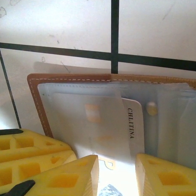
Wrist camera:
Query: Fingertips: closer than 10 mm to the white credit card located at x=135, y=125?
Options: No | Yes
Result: No
